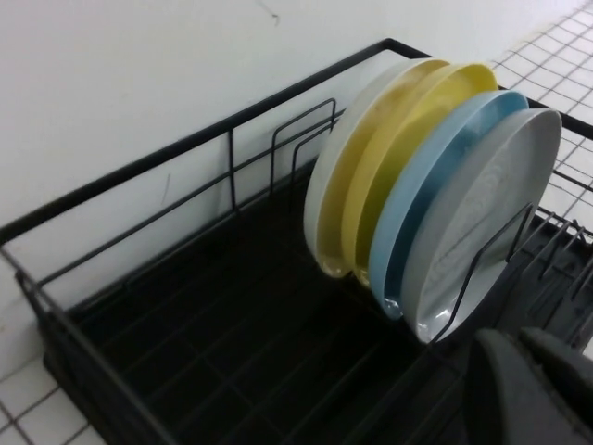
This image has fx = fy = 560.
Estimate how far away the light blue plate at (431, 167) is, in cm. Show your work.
Physical span ≈ 16.1 cm
Edge pixels: (372, 290), (493, 92)
Apparent span = √((493 − 372)² + (290 − 92)²) = 232 px
Distance = focal length × physical span / apparent span = 560 × 16.1 / 232 = 38.9 cm
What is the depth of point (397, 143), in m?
0.375
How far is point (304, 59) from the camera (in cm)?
48.5
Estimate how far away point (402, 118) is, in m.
0.367
